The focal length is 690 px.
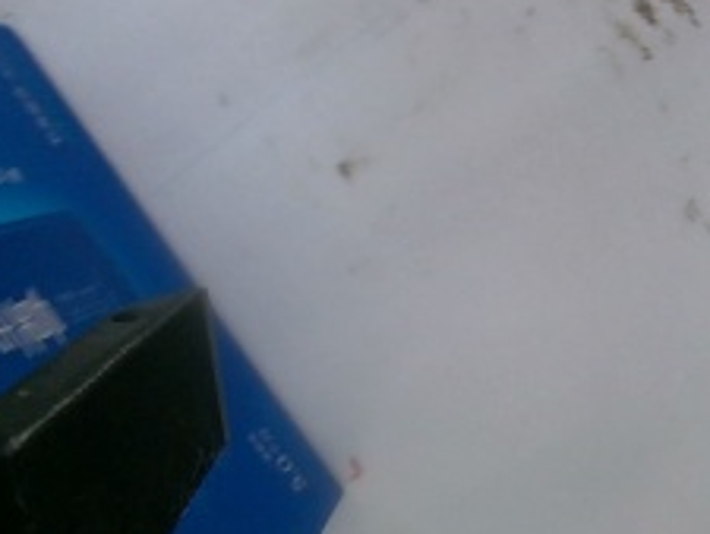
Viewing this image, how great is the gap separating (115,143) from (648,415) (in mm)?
259

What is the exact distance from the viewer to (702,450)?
278mm

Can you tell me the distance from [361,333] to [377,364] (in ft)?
0.052

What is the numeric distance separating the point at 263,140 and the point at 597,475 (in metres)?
0.207

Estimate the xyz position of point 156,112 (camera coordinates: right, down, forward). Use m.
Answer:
(-0.082, -0.065, 0.310)

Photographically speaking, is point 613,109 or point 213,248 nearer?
point 613,109

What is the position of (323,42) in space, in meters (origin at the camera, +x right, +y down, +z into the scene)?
(-0.012, -0.091, 0.288)

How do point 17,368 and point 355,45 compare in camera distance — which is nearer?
point 17,368

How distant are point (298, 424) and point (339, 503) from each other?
0.043m

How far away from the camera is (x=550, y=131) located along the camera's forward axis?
0.271 metres

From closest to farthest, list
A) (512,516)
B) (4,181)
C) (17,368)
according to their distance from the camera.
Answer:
(17,368), (4,181), (512,516)

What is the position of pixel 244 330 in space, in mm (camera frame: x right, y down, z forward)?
(-48, 29, 319)

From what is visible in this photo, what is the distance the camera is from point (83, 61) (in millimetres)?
314

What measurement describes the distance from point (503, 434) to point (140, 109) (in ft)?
0.689

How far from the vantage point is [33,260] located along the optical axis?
0.796 ft

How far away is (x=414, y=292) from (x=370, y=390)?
1.96 inches

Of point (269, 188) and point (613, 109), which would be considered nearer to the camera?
point (613, 109)

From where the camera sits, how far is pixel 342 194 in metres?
0.297

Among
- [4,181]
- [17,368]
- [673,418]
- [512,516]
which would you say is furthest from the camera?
[512,516]

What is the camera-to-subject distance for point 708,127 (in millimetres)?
256

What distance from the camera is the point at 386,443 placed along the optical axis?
0.313 metres

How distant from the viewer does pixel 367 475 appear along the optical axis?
12.51 inches

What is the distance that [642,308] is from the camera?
0.900ft
